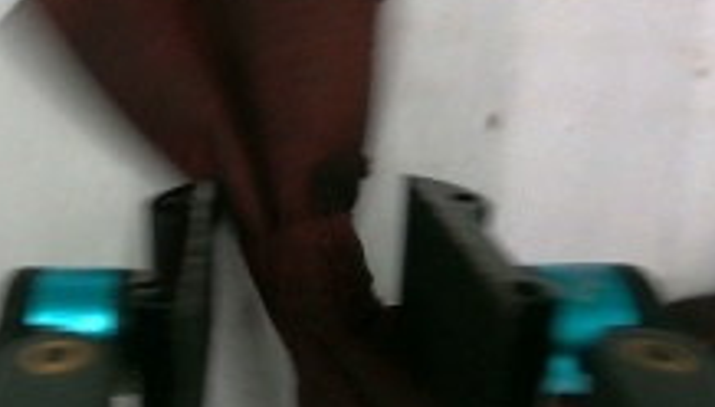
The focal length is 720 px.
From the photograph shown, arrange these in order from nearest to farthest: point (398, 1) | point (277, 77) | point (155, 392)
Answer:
point (155, 392) < point (277, 77) < point (398, 1)

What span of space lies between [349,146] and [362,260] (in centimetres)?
1.5

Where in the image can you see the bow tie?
(264, 34)

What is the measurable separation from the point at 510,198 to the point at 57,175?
0.073 m

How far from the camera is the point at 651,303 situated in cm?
7.9

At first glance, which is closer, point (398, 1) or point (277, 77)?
point (277, 77)

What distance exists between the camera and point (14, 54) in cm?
10.7

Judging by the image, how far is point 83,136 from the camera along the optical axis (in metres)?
0.107

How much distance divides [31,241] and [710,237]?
109 mm

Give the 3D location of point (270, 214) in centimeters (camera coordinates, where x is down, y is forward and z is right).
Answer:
(0.1, 9.2, -1.1)

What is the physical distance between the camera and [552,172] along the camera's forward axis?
122mm

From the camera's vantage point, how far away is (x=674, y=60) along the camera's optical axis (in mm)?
127

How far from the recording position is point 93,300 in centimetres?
7.0

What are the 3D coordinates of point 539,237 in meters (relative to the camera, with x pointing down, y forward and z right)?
(0.006, 0.121, 0.028)

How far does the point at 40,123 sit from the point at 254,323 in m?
0.047

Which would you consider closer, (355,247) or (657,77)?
(355,247)

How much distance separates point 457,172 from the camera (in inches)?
4.69

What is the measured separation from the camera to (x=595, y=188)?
0.123 m
